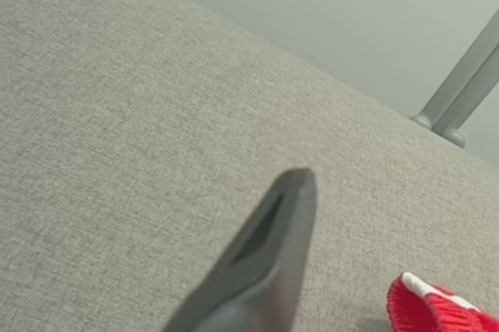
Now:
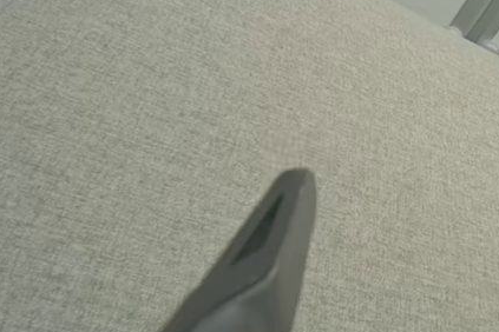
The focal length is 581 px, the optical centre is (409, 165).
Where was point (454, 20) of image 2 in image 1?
[423, 110]
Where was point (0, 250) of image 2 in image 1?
[1, 307]
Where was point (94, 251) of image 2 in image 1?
[82, 312]
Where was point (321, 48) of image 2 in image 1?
[296, 137]
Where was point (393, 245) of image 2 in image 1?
[349, 320]
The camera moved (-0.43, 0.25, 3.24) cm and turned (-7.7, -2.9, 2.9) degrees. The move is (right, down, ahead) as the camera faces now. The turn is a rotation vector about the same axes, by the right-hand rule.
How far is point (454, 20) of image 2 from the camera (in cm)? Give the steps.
Same point in image 1: (423, 110)
Lens distortion: small
Corrected for the turn = (423, 110) rotated by (7.7, 2.9, -2.9) degrees = (448, 28)
Disparity in y = 28 - 20 = 8 px, too small to triangulate
Depth by eye ~ 73.3 cm
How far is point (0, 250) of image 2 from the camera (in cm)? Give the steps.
Same point in image 1: (1, 307)
Lens distortion: too large to triangulate
Depth by eye ~ 15.6 cm
